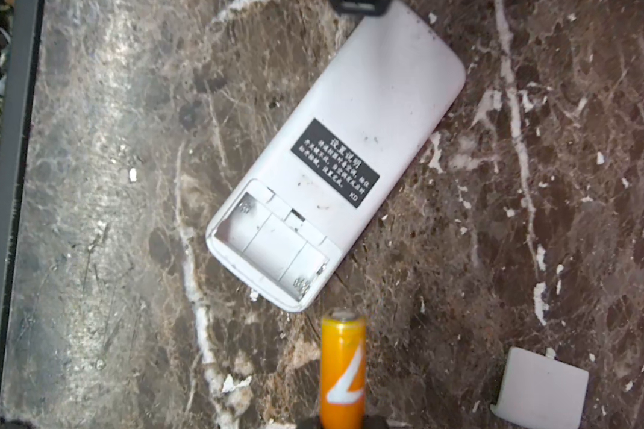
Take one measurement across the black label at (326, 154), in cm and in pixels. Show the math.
Physical size ≈ 3.7 cm
Edge pixels: (303, 133), (368, 192)
Apparent size = sqrt((368 - 303)^2 + (192 - 133)^2) = 88 px
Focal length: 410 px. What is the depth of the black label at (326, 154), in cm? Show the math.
Distance from the camera = focal length * physical size / apparent size = 410 * 3.7 / 88 = 17.2 cm
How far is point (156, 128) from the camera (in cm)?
17.8
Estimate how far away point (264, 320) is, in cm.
18.8
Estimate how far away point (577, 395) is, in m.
0.213
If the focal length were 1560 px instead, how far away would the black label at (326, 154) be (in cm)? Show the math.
Distance from the camera = focal length * physical size / apparent size = 1560 * 3.7 / 88 = 65.6 cm
